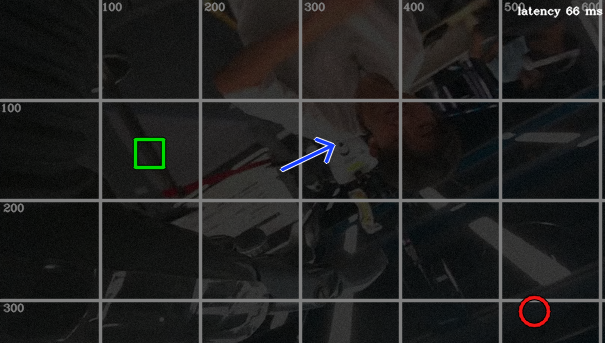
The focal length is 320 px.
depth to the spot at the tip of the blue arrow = 199cm
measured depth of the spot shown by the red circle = 189cm
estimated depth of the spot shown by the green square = 185cm
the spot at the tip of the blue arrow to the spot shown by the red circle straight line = 157cm
